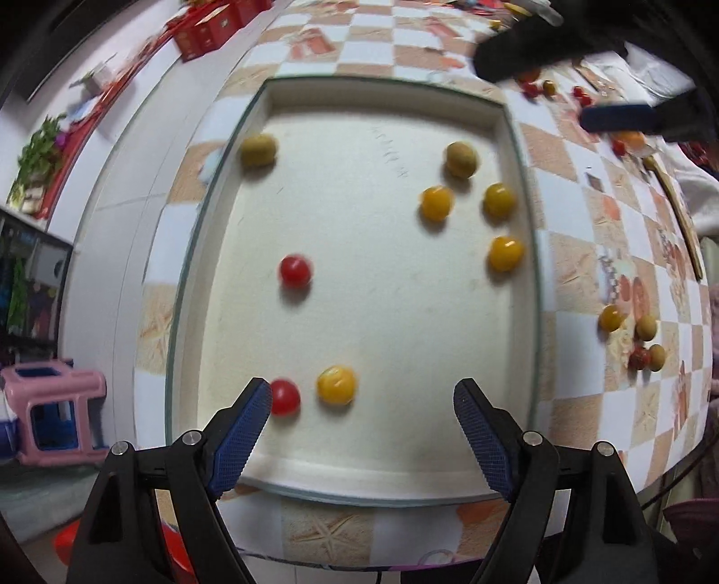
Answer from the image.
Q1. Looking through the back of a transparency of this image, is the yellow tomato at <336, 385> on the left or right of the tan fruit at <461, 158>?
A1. right

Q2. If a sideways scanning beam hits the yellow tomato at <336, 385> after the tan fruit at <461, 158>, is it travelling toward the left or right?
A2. left

